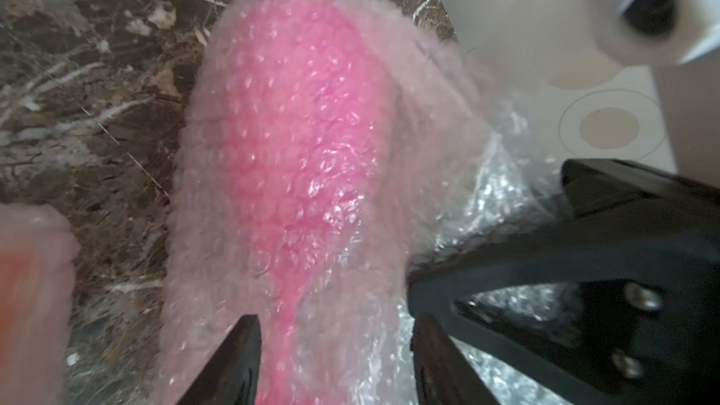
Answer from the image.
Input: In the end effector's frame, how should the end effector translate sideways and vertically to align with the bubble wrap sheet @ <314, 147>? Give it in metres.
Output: The in-plane displacement from the gripper axis to the bubble wrap sheet @ <314, 147> amounts to 0.01 metres left and 0.04 metres up.
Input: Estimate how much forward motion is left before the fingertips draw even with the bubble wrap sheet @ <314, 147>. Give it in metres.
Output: Measured along the approach axis, the fingertips are short of the bubble wrap sheet @ <314, 147> by 0.04 metres.
